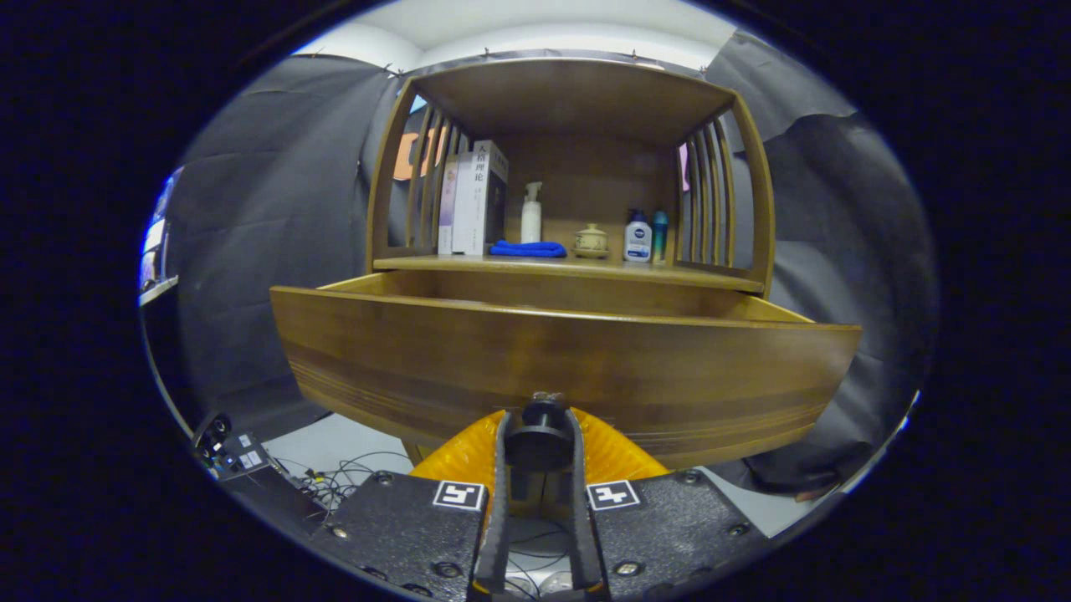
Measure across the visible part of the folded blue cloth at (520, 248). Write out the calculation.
Real size ≈ 14.4 cm
Endpoints: (489, 248), (566, 250)
Apparent size = sqrt((566 - 489)^2 + (250 - 248)^2) = 77 px
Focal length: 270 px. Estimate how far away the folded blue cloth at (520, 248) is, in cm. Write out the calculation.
Depth = focal length * real size / apparent size = 270 * 14.4 / 77 = 50.5 cm
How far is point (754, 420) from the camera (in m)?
0.139
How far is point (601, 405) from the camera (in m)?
0.138
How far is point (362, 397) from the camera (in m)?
0.151
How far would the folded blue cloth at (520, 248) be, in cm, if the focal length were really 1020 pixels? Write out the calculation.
Depth = focal length * real size / apparent size = 1020 * 14.4 / 77 = 190.8 cm
